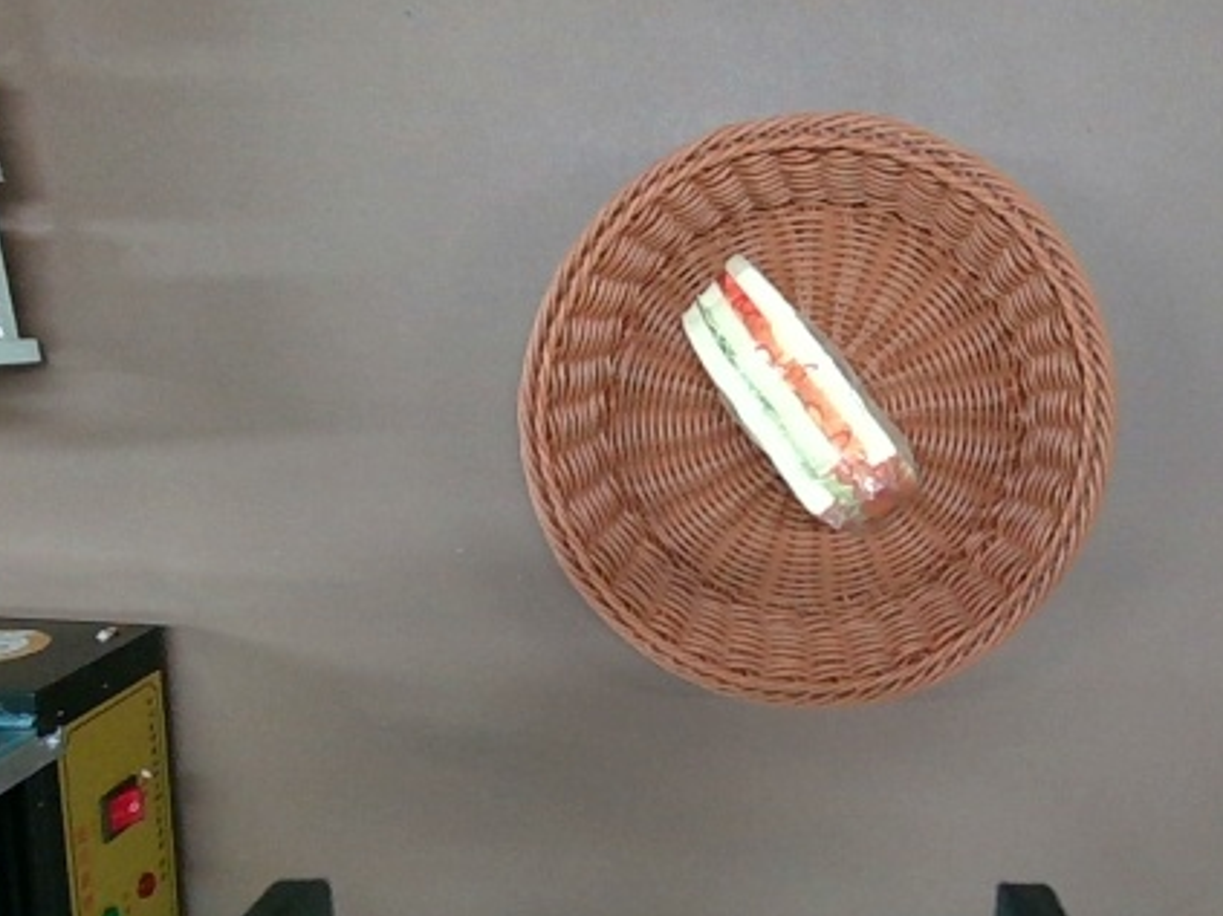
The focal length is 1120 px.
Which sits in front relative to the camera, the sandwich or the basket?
The sandwich

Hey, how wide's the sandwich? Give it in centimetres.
5.2 centimeters

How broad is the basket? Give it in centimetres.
29.3 centimeters

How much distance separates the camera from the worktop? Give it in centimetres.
56.9 centimeters

